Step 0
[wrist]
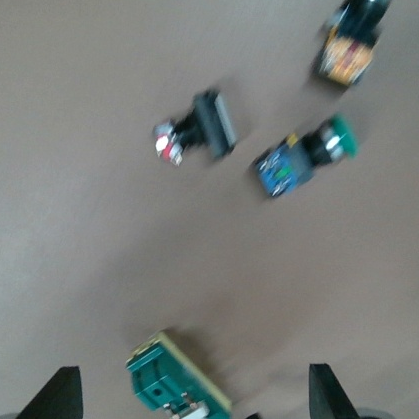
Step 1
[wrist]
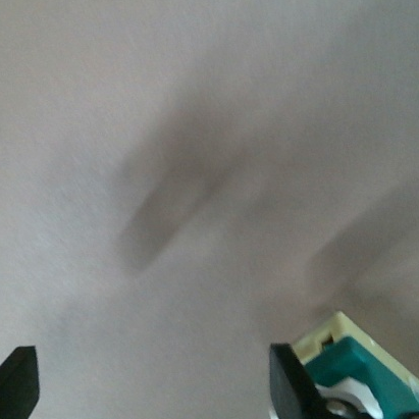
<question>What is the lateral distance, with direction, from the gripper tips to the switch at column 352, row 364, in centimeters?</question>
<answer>right: 8.0 centimeters</answer>
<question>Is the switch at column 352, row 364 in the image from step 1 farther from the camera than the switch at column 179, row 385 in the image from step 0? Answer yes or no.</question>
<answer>no</answer>
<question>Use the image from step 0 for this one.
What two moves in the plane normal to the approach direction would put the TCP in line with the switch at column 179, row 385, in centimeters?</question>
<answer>left: 2.7 centimeters, then down: 11.1 centimeters</answer>
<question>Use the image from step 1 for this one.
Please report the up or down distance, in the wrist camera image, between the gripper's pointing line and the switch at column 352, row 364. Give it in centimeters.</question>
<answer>down: 0.3 centimeters</answer>
